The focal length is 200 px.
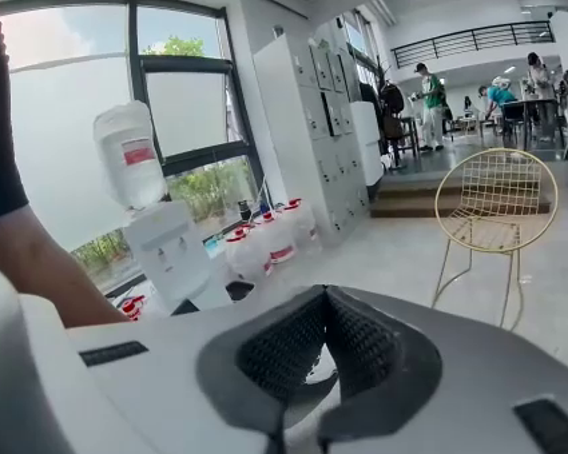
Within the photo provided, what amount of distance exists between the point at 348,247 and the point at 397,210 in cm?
70.8

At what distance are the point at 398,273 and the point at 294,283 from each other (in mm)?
719

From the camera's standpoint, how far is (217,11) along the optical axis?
1.337 metres

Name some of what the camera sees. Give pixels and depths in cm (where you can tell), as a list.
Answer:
- dispenser [166, 243]: 90.2 cm
- gold wire chair [492, 204]

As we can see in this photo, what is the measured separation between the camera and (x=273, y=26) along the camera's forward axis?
1.500 meters

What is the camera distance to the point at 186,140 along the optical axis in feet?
5.076

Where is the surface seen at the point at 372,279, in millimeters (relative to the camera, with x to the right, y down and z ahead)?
(558, 362, 1245)

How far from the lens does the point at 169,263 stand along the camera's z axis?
0.923 meters

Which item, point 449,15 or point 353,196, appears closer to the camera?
point 353,196

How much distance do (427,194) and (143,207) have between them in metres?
2.379

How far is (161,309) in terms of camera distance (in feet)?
3.114

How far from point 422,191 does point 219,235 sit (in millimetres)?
2070

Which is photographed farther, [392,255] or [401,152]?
[401,152]

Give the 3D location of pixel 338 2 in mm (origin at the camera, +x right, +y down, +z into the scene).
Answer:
(519, -2733, 1493)

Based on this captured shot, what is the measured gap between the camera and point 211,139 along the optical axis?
1.704 meters

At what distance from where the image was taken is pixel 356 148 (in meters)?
1.921

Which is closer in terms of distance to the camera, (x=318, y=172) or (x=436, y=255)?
(x=436, y=255)

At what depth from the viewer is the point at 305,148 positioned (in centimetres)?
149.6
